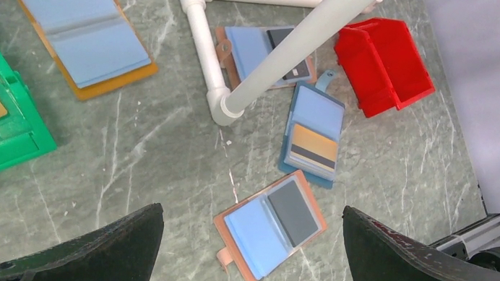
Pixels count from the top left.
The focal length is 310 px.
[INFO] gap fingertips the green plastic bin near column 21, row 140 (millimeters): 275
